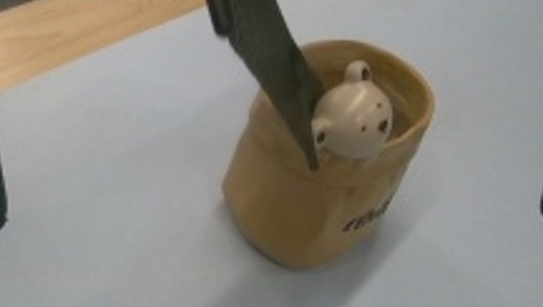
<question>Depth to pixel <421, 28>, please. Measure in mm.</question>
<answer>430mm.</answer>
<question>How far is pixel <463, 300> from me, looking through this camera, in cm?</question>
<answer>Maybe 26.4cm.</answer>
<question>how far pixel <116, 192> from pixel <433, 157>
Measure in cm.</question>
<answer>Somewhere around 18.4cm.</answer>
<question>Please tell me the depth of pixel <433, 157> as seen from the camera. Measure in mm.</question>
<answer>Estimated at 330mm.</answer>
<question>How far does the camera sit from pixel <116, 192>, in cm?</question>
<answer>26.9cm.</answer>
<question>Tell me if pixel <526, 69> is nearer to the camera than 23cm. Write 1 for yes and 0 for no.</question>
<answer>0</answer>
